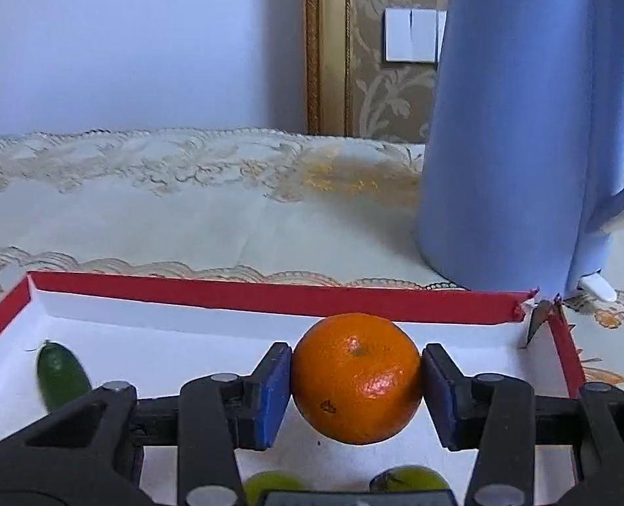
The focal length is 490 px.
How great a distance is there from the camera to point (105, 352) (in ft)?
0.878

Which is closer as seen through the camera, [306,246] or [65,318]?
[65,318]

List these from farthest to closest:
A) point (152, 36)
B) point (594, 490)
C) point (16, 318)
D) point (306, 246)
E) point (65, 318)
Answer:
1. point (152, 36)
2. point (306, 246)
3. point (65, 318)
4. point (16, 318)
5. point (594, 490)

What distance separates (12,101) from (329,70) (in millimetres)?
683

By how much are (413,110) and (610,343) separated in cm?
62.7

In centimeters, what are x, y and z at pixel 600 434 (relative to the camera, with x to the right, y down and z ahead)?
(4.6, 3.0, 6.5)

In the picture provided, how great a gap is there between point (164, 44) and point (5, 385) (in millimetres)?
757

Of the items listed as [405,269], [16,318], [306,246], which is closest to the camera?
[16,318]

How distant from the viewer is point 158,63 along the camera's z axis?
2.794ft

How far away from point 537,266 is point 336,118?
57.8 cm

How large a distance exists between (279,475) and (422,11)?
0.744 m

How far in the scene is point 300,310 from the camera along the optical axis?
10.40 inches

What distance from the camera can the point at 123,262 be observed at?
1.169ft

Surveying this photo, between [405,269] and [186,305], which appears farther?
[405,269]

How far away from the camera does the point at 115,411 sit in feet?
0.267

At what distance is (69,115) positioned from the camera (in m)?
0.895

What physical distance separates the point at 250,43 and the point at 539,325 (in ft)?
2.507

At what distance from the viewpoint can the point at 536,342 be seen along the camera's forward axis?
23.9 centimetres

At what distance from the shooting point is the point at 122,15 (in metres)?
0.801

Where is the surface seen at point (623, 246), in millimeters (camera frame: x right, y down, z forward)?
(254, -4, 345)

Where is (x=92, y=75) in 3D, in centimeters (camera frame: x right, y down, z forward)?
(-44.1, -34.4, 85.8)

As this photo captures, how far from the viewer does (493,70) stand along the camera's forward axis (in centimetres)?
24.9
